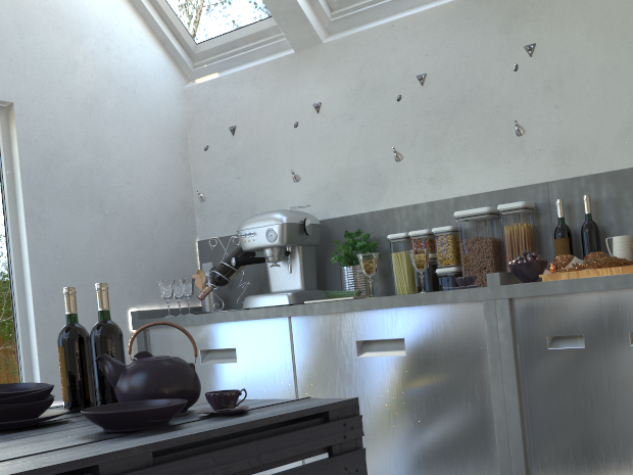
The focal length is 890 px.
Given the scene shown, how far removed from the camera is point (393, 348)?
3739 mm

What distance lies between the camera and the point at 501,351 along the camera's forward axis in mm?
3403

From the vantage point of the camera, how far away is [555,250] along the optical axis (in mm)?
3782

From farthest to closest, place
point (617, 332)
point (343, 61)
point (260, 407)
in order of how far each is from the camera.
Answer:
point (343, 61), point (617, 332), point (260, 407)

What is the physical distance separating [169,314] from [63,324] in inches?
26.5

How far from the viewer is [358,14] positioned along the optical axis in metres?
4.52

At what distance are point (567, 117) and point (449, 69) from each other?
61 centimetres

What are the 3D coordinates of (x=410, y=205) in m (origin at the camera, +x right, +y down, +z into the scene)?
(0.45, -0.15, 4.29)

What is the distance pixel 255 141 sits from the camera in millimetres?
4876

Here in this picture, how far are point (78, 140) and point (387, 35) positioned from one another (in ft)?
5.33

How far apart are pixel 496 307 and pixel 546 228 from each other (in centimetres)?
64

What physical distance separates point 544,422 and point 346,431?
1.47 m

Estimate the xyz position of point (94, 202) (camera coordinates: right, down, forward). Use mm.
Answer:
(-1138, -178, 4552)

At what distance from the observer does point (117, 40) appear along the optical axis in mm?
4841

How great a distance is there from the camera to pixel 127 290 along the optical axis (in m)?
4.64

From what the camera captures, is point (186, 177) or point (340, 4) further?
point (186, 177)

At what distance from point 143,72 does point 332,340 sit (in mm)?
2001

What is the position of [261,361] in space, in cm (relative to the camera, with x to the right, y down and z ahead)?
(-26, 58, 413)

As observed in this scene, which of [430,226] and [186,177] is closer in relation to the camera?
[430,226]

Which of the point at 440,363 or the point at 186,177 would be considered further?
the point at 186,177

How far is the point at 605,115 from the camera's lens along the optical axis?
377cm

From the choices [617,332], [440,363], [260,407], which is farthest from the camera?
[440,363]

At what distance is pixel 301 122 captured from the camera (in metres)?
4.69
